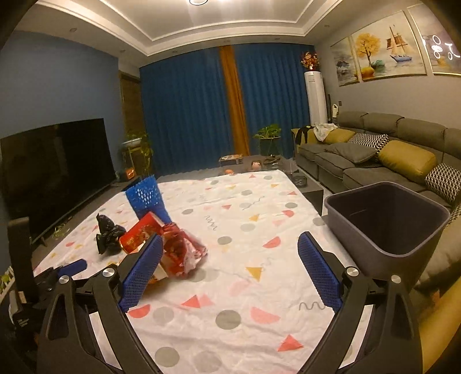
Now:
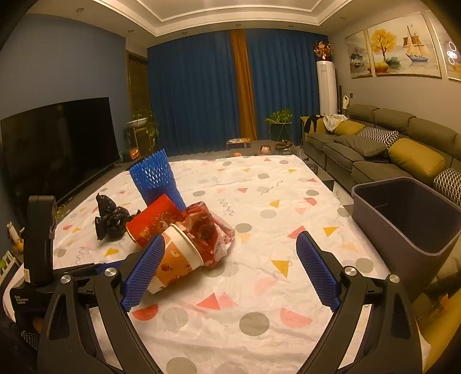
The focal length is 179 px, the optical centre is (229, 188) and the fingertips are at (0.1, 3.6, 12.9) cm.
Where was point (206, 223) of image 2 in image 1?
[177, 240]
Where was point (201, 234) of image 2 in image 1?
[174, 249]
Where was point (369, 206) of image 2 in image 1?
[338, 215]
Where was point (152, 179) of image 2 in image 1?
[144, 201]
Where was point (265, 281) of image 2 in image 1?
[239, 284]
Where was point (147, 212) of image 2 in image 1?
[135, 227]
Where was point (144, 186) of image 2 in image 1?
[138, 206]
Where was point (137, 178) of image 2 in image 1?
[132, 199]
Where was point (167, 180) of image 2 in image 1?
[157, 201]
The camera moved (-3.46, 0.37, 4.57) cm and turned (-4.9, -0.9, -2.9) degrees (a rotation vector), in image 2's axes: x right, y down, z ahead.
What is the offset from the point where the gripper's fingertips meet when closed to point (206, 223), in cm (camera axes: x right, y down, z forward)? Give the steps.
In image 1: (177, 240)
Lens distortion: too large to triangulate
Depth ≈ 22.1 cm
Right of the camera ≈ -3.0 cm
Down from the camera ≈ 4.4 cm
Offset = (right, down, depth) - fingertips = (-3.0, 4.4, 22.1) - (0.1, 3.6, 12.9) = (-3.1, 0.8, 9.2) cm
Between the fingers? no
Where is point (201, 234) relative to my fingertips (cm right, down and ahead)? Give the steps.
In image 1: (174, 249)
Lens distortion: too large to triangulate
Depth ≈ 21.4 cm
Right of the camera ≈ -3.5 cm
Down from the camera ≈ 5.8 cm
Offset = (right, down, depth) - fingertips = (-3.5, 5.8, 21.4) - (0.1, 3.6, 12.9) = (-3.6, 2.2, 8.5) cm
Between the fingers? no
